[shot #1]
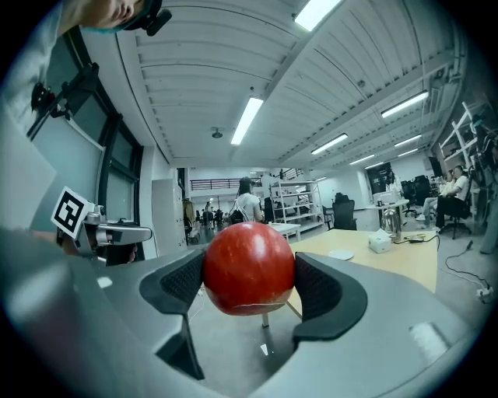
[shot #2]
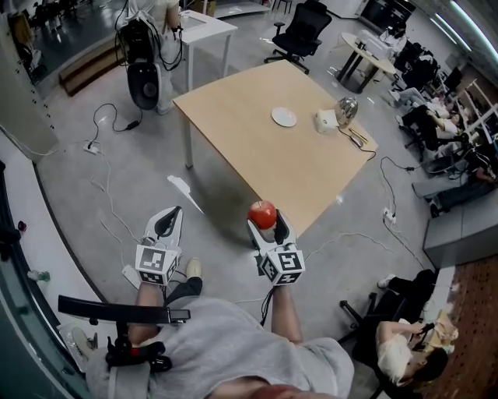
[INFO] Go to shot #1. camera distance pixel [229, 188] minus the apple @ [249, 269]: 16 ft.
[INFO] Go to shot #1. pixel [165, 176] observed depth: 9 ft.
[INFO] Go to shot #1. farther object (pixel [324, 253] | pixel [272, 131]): Pixel [272, 131].
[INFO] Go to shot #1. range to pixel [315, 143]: 10 ft.
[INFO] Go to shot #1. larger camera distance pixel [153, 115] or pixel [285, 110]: Pixel [285, 110].
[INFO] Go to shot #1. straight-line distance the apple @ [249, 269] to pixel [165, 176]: 11 ft.
